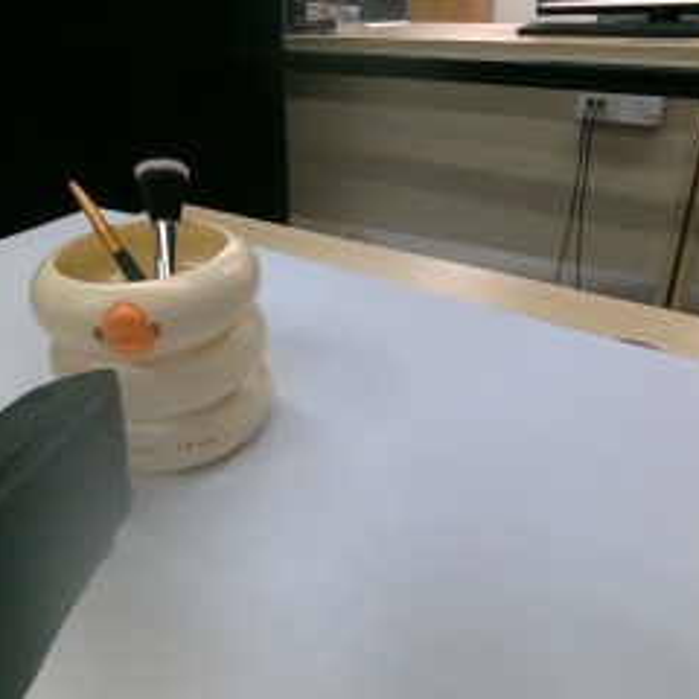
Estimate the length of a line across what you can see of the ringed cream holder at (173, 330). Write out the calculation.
Physical size ~ 12.6 cm
Edges: (136, 226), (168, 471)
Size in the image = sqrt((168 - 136)**2 + (471 - 226)**2) = 247 px
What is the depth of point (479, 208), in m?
1.61
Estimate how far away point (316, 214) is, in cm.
188.5
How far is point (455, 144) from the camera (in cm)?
157.0
